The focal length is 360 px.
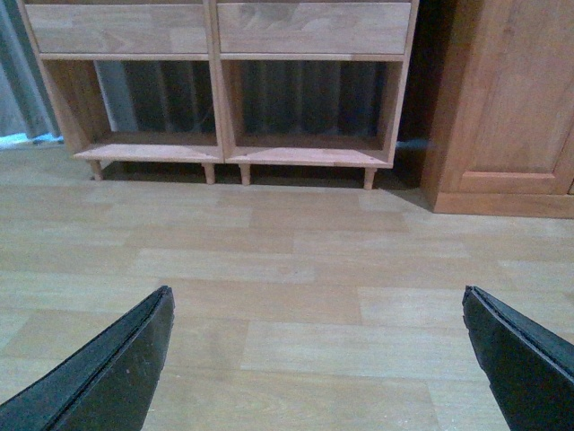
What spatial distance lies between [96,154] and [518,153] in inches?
55.45

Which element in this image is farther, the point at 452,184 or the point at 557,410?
the point at 452,184

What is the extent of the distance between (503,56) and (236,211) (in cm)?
85.8

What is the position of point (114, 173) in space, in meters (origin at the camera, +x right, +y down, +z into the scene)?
(-0.671, -0.179, 1.379)

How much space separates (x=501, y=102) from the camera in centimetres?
95.3

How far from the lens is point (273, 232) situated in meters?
1.068

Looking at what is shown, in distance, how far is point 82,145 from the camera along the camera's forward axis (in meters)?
1.359

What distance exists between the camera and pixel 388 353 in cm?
70.7

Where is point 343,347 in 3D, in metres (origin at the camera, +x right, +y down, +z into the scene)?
(0.114, 0.257, 0.720)

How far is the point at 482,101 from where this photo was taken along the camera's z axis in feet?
3.134

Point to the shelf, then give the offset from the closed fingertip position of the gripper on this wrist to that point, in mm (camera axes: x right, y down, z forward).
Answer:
[216, 100], offset (-233, -403, 1035)

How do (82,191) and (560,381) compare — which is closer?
(560,381)

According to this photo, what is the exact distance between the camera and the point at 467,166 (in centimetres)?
104.9

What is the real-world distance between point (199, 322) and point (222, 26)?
2.631 feet

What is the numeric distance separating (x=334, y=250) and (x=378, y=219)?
228 mm

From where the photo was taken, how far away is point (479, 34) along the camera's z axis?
0.880 metres

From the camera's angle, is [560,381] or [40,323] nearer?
[560,381]

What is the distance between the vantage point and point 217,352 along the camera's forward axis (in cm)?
70.4
